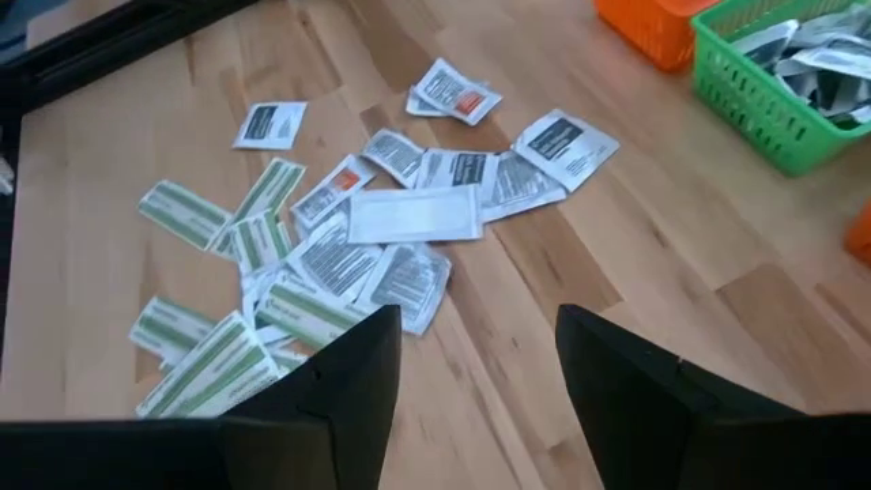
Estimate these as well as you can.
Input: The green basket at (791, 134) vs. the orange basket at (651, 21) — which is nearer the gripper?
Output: The green basket.
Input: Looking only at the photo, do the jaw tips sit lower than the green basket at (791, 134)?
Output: Yes.
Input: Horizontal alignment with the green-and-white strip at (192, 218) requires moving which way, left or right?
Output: Left.
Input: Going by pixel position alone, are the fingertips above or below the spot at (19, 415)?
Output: Above.
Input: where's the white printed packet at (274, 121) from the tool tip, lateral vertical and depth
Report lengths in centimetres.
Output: Left 15.5 centimeters; up 2.2 centimeters; forward 29.2 centimeters.
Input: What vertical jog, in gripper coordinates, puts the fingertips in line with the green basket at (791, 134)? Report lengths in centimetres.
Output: Up 2.9 centimeters.
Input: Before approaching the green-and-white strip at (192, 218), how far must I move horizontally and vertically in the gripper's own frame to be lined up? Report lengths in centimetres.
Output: Left 20.8 centimeters; down 4.6 centimeters.
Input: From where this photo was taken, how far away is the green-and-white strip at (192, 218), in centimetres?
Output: 34.5 centimeters.
